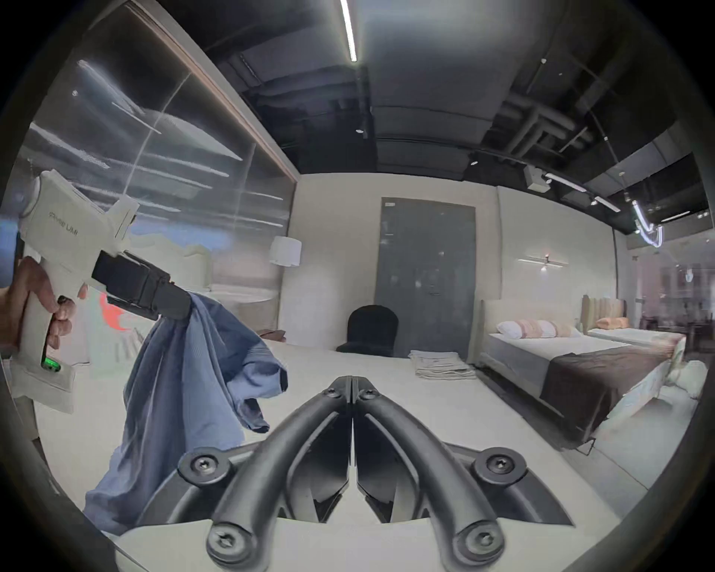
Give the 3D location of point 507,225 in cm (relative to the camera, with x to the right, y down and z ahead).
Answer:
(228.1, -94.8, 262.4)

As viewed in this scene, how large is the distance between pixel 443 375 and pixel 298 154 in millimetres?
3783

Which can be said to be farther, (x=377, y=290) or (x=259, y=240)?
(x=377, y=290)

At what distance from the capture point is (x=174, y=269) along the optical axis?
1.111 metres

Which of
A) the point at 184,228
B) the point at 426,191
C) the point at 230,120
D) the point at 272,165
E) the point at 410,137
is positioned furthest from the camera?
the point at 426,191

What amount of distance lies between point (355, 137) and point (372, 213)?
56.88 inches

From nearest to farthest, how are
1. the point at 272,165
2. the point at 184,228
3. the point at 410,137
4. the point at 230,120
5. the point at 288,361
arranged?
the point at 288,361 → the point at 184,228 → the point at 230,120 → the point at 410,137 → the point at 272,165

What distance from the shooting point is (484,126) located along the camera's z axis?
5.113ft

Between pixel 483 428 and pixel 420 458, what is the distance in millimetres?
668

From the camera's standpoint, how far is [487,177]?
2.710 meters

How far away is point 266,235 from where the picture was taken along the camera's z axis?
97.53 inches

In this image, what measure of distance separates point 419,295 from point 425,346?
713mm

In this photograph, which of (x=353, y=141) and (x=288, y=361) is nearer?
(x=288, y=361)

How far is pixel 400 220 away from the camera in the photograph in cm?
284.9

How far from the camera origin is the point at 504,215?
2635 millimetres

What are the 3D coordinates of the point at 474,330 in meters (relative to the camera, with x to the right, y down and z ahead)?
(1.654, 0.607, 2.665)

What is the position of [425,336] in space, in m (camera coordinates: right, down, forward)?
(0.934, 0.679, 2.752)

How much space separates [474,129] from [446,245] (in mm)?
1594

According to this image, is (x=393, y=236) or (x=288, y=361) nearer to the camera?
(x=288, y=361)

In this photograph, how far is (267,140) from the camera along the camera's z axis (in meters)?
2.010

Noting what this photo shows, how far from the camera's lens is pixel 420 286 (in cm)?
278.4

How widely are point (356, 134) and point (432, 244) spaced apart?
2226 mm

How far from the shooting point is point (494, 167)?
106.15 inches
